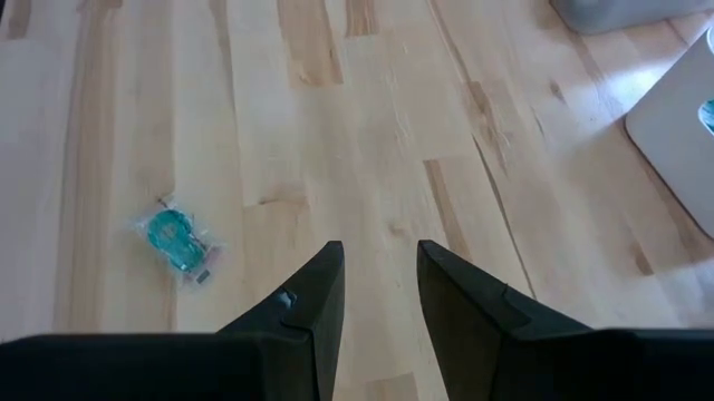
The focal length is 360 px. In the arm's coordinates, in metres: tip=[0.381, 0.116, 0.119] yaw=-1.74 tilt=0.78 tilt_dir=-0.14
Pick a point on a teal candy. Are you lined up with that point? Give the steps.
Teal candy: at (173, 236)
Going straight down, the gripper lands at: (377, 312)
Gap right in the picture ≈ -0.127 m
Gap up in the picture ≈ 0.042 m
Picture right, in the arm's axes = (cos(yaw), sin(yaw)) = (cos(-1.74), sin(-1.74)) = (-0.168, -0.986)
Picture up, in the arm's axes = (-sin(yaw), cos(yaw)) = (0.986, -0.168)
Move = gap right × picture right + gap up × picture up = -0.127 × (-0.168, -0.986) + 0.042 × (0.986, -0.168) = (0.063, 0.118) m
Goal = tip + move = (0.381, 0.116) + (0.063, 0.118) = (0.444, 0.234) m
Distance to move = √(0.063² + 0.118²) = 0.134 m
Lined up (within 0.02 m)? 0.134 ≥ 0.02, so no
